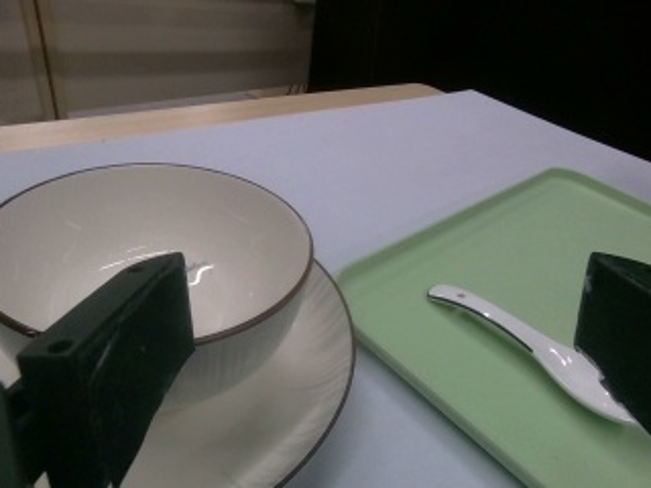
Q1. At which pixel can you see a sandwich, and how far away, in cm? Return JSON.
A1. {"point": null, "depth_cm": null}

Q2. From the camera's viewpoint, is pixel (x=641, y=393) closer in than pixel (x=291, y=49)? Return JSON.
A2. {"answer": true}

